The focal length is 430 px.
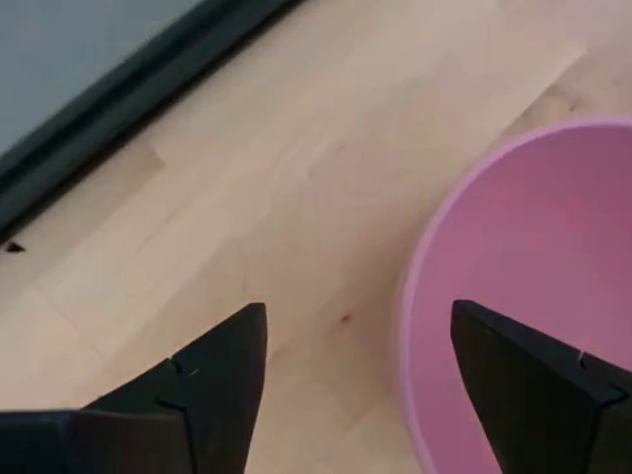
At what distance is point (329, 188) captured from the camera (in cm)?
19.6

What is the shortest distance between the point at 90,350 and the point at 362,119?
15.7 centimetres

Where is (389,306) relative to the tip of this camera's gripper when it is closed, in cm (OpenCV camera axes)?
(2.3, 1.1, 8.3)

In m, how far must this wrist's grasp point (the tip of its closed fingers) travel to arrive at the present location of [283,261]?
0.085

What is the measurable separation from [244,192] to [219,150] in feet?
0.073

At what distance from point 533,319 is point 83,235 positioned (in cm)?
20.1

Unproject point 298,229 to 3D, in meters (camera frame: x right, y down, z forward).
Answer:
(-0.008, -0.003, 0.192)

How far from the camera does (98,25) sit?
19.2 cm

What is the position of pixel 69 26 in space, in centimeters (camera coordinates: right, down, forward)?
(-11.1, -9.5, 19.2)

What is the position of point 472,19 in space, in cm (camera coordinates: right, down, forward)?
(7.8, -10.9, 21.2)

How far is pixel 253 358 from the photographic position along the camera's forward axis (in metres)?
0.090

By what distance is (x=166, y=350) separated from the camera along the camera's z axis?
0.181 metres

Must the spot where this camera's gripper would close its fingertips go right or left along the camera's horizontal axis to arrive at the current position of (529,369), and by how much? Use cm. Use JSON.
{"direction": "right", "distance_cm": 2.7}

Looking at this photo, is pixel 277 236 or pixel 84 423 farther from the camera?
pixel 277 236

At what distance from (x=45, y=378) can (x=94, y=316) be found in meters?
0.031

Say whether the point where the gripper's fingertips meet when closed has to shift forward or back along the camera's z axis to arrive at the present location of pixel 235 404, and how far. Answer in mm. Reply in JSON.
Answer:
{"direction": "back", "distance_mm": 30}

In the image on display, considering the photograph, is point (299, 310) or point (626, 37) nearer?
point (299, 310)

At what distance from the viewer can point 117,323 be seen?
18.0 cm

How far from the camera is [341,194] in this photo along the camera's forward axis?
196mm

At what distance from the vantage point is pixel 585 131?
13.6cm

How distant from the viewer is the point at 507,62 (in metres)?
0.212

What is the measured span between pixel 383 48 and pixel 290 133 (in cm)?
6.3

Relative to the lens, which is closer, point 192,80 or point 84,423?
point 84,423

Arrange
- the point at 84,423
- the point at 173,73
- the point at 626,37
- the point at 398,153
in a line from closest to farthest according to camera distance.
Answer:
the point at 84,423 → the point at 173,73 → the point at 398,153 → the point at 626,37

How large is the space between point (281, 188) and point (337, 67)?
2.54 inches

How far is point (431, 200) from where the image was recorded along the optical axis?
0.658 feet

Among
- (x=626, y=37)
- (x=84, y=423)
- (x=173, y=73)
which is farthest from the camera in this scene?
(x=626, y=37)
